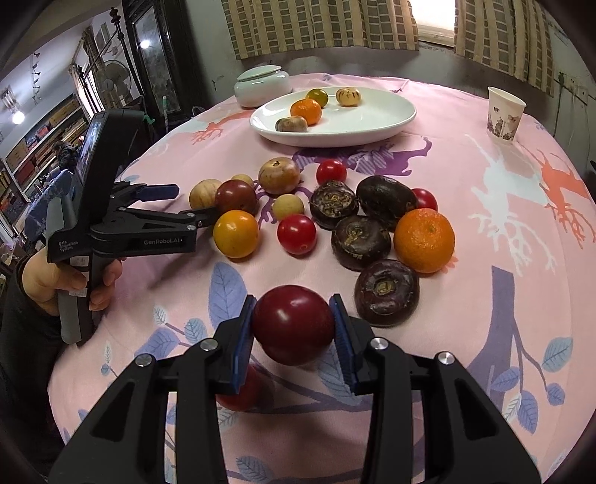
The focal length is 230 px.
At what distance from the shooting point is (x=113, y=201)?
0.482ft

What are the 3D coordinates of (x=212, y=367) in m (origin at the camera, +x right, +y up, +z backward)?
(-0.029, -0.043, -0.067)

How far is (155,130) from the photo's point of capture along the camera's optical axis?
137.8cm

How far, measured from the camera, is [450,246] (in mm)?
125

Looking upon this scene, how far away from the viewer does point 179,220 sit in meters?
0.159

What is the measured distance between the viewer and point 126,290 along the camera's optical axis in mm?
183

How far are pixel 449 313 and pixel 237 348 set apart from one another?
0.132 meters

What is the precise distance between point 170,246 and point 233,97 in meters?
0.597

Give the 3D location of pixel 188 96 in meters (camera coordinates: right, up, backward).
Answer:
(-0.686, 0.942, -1.140)

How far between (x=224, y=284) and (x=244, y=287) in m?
0.018

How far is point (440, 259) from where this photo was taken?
0.125 metres

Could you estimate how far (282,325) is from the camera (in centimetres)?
9.3

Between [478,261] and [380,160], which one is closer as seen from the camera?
[478,261]

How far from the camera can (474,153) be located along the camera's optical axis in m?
0.220

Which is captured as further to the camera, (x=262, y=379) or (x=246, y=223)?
(x=246, y=223)

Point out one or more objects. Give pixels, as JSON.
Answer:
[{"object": "window", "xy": [436, 26]}]

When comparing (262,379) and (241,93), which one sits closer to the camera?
(262,379)

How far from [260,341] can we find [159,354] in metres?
0.102
